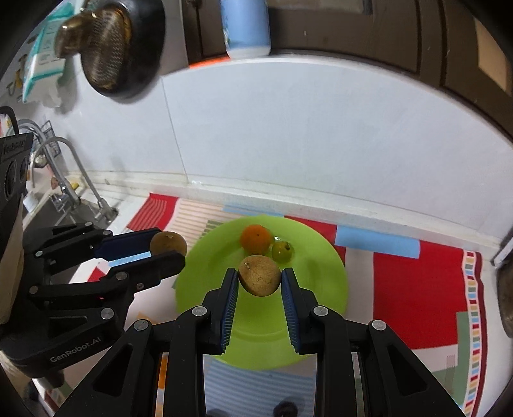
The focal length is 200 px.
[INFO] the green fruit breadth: 28 mm.
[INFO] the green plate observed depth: 191 mm.
